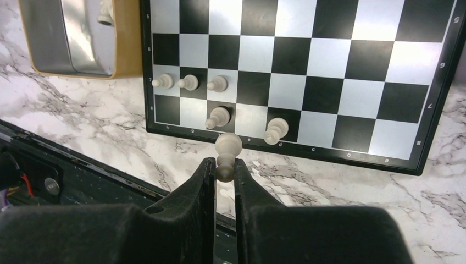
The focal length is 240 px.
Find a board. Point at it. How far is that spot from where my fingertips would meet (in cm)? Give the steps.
Where the fingertips would meet: at (226, 163), depth ≈ 14.9 cm
Board: at (340, 66), depth ≈ 20.1 cm
Forward = object depth - fingertip depth = 20.1 - 14.9 = 5.2 cm
Right of the fingertips ≈ 9.5 cm
Down from the fingertips ≈ -7.6 cm
Distance = √(forward² + right² + down²) = √(5.2² + 9.5² + (-7.6)²) = 13.2 cm
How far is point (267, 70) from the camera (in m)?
0.219
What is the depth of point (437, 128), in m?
0.206
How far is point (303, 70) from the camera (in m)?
0.210
